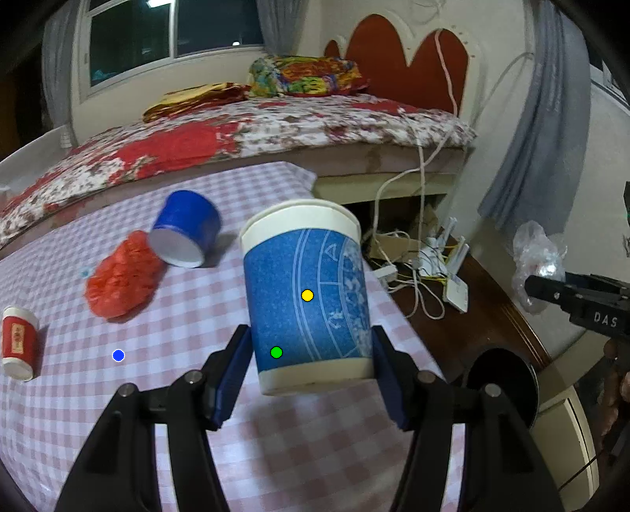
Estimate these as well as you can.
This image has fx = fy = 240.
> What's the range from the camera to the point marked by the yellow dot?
9.5 centimeters
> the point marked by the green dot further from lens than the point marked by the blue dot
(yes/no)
No
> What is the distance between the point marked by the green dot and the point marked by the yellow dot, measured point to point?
2.6 centimeters
